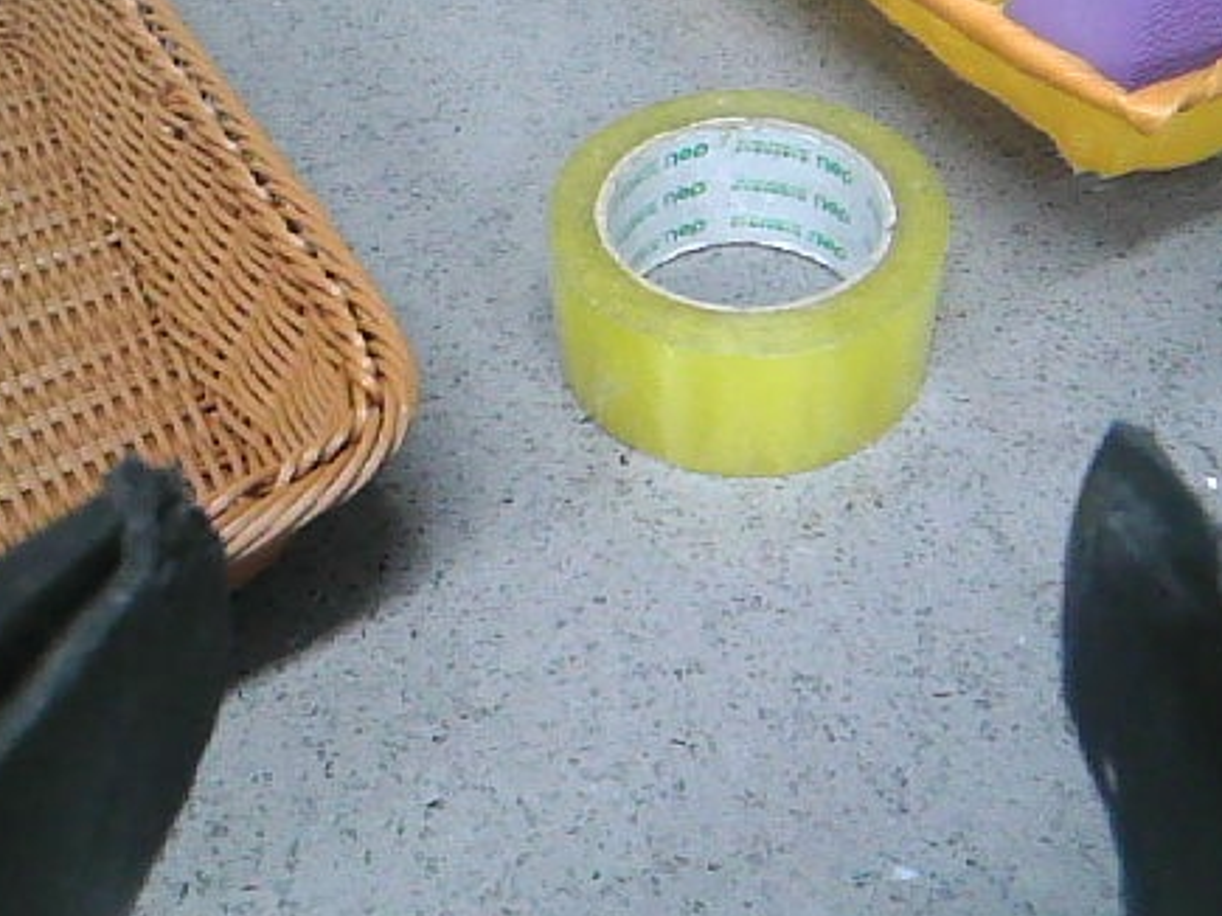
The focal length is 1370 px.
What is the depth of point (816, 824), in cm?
29.9
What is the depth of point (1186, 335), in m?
0.403
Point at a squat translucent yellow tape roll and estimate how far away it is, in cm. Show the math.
Position in the image: (712, 386)
Opposite edges: (554, 282), (939, 282)
Span in the image = 939 - 554 = 385 px
Physical span ≈ 10.0 cm
Distance from the camera = focal length · physical span / span in the image = 1370 · 10.0 / 385 = 35.6 cm
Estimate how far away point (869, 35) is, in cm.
51.9
